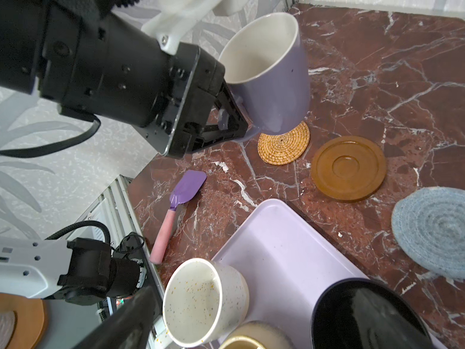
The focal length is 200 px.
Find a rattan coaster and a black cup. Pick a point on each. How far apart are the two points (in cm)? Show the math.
Rattan coaster: pixel (281, 148), depth ≈ 39.8 cm
Black cup: pixel (335, 338), depth ≈ 23.9 cm
Gap across the image ≈ 23.7 cm
Depth gap = 39.8 - 23.9 = 15.9 cm
Total distance = sqrt(gap across the image^2 + depth gap^2) = sqrt(23.7^2 + 15.9^2) = 28.5 cm
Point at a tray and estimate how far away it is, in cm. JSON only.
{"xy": [287, 262], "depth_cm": 31.1}
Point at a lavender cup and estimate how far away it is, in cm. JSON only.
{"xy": [263, 55], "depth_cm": 24.2}
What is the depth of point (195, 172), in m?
0.474
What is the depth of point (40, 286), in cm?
26.8
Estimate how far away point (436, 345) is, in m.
0.213
